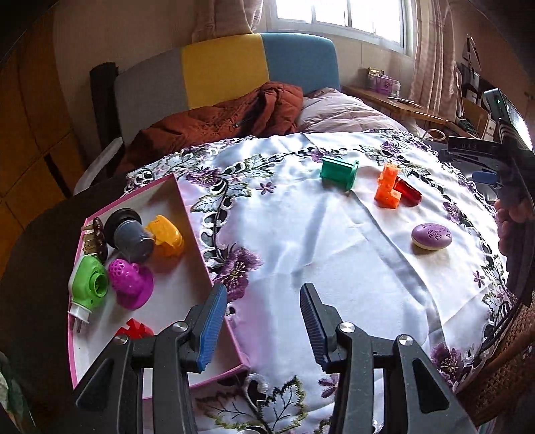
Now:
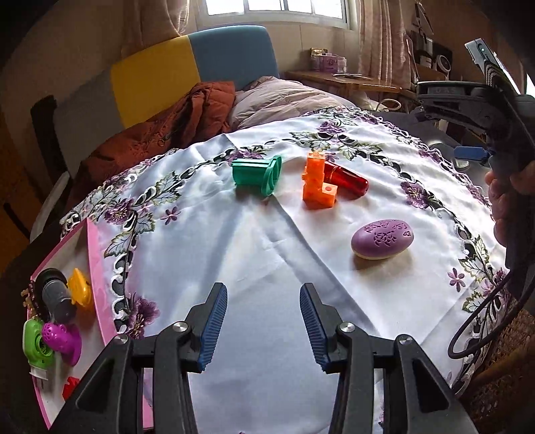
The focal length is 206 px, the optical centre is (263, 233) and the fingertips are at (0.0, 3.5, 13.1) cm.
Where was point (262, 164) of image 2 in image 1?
[348, 164]
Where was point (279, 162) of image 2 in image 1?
[357, 166]
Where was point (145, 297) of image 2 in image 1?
[246, 248]
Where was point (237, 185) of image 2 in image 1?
[322, 177]
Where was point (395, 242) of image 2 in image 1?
[441, 239]
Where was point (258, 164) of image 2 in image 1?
[344, 163]
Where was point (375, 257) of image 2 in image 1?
[427, 247]
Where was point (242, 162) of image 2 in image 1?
[331, 159]
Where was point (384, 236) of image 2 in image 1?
[434, 232]
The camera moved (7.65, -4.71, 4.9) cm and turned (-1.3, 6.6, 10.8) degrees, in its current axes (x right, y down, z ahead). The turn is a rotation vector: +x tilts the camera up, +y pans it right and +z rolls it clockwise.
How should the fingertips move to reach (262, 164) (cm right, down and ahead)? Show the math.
Match in image 1: (348, 164)
Lens distortion: too large to triangulate
Depth by eye ≈ 25.1 cm
Right of the camera ≈ -0.1 cm
Down from the camera ≈ -8.8 cm
From the fingertips = (right, down, depth) − fingertips = (-0.1, -8.8, 25.1) − (0.0, 3.5, 13.1) = (-0.1, -12.3, 12.0) cm
Between the fingers? no
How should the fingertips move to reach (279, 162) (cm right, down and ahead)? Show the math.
Match in image 1: (357, 166)
Lens distortion: too large to triangulate
Depth by eye ≈ 27.9 cm
Right of the camera ≈ 2.3 cm
Down from the camera ≈ -10.0 cm
From the fingertips = (right, down, depth) − fingertips = (2.3, -10.0, 27.9) − (0.0, 3.5, 13.1) = (2.3, -13.5, 14.8) cm
Between the fingers? no
